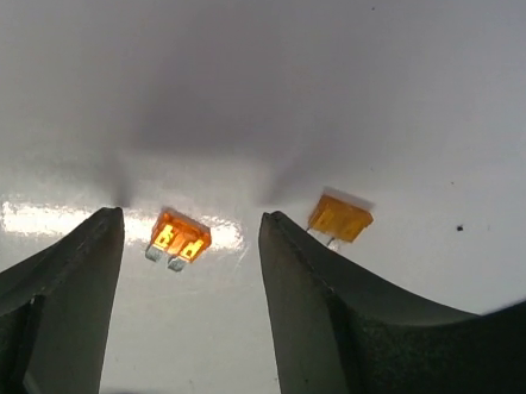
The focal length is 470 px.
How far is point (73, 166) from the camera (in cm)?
15.1
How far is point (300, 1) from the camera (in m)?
0.13
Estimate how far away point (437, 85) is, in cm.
14.2
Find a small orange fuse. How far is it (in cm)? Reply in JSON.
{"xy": [181, 238], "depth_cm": 16.2}
